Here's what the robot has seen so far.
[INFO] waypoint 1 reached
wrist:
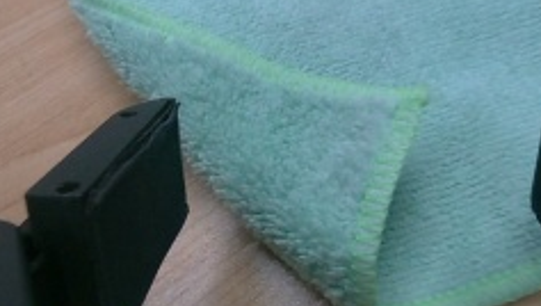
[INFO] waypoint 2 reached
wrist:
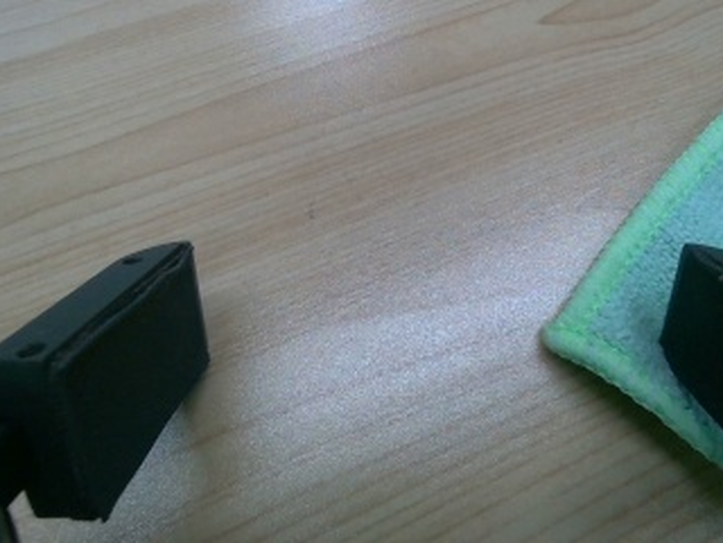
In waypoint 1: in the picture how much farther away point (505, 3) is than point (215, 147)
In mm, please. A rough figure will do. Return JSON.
{"answer_mm": 34}

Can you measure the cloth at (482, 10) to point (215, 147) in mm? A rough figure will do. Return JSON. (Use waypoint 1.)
{"answer_mm": 99}

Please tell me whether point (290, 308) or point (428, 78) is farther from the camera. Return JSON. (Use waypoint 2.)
{"answer": "point (428, 78)"}

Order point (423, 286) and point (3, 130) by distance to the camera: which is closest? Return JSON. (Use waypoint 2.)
{"answer": "point (423, 286)"}

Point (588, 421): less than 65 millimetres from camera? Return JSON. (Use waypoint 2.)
{"answer": false}

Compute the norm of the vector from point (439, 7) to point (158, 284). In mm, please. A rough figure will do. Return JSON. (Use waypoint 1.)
{"answer_mm": 119}

